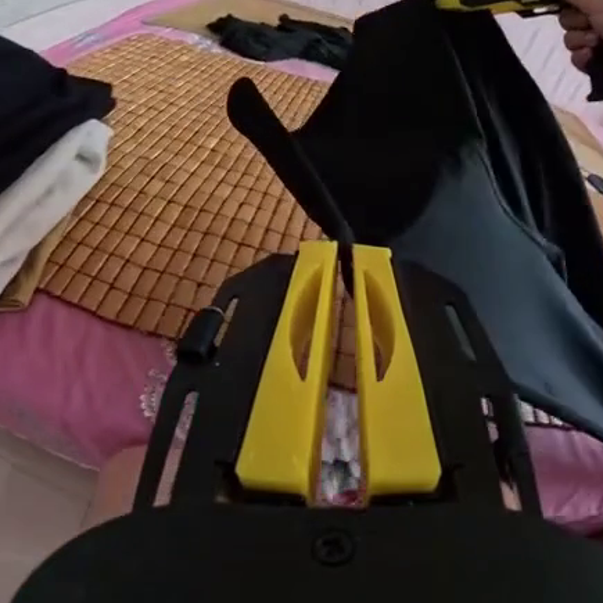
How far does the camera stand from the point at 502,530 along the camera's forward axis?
0.050m

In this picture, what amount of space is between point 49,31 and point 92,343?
0.867 m

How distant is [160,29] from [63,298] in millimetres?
996

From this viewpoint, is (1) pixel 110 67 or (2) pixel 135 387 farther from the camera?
(1) pixel 110 67

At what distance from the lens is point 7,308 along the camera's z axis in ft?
1.200

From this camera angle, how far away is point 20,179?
13.26 inches

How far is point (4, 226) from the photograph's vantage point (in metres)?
0.304

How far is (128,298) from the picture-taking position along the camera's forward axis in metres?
0.416

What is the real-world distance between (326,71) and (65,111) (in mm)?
865

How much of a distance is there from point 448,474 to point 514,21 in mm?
2308

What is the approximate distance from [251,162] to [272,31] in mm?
675

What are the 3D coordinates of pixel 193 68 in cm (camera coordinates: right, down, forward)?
(-27.9, -55.2, 82.1)

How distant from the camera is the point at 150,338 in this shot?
0.399 m

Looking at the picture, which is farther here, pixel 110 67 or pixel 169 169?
pixel 110 67

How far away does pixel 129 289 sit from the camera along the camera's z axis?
1.389 feet

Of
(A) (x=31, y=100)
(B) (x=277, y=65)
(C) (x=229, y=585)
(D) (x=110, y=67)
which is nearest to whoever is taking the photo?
(C) (x=229, y=585)

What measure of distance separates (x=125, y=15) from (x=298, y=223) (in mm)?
1043

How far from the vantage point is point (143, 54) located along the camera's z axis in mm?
812

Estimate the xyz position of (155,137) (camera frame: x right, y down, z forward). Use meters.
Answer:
(-0.257, -0.270, 0.607)

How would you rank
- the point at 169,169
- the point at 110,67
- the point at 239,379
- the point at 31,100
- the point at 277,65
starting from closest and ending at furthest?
the point at 239,379, the point at 31,100, the point at 169,169, the point at 110,67, the point at 277,65

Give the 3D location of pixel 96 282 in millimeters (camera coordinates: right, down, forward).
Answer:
(-235, -16, 417)

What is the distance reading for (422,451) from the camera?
0.068 metres

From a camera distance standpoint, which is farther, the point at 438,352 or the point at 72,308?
the point at 72,308
